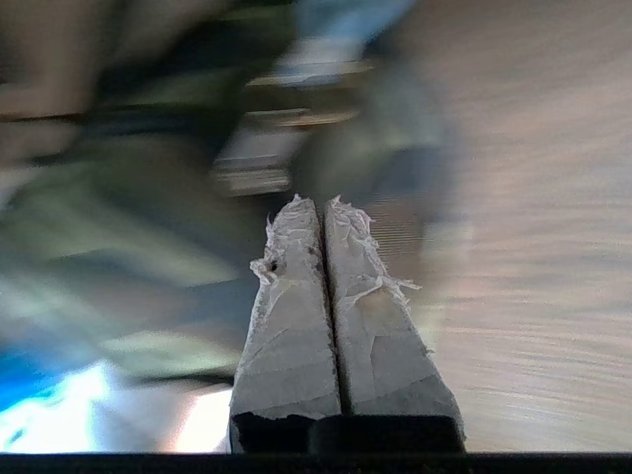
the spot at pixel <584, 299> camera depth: 35.3 cm
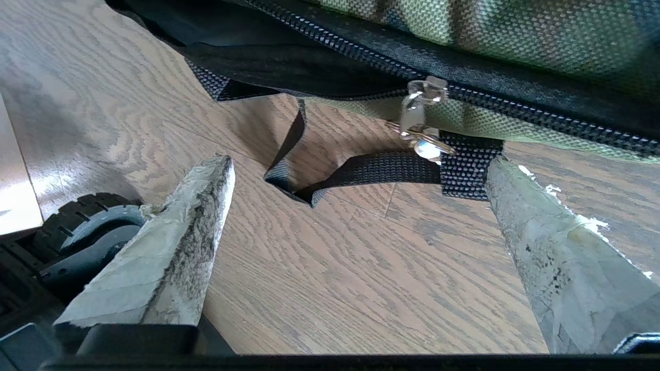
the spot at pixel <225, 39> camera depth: 12.3 cm
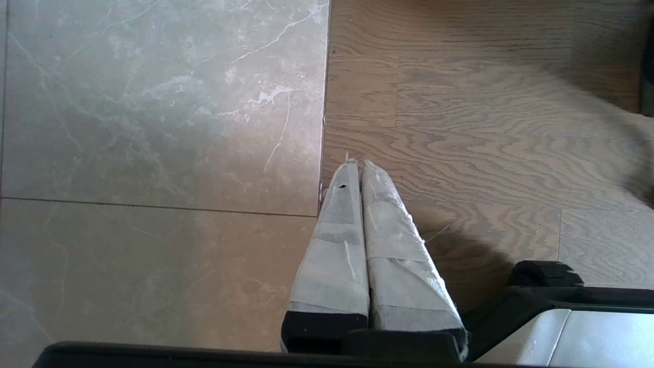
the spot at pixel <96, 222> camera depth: 60.2 cm
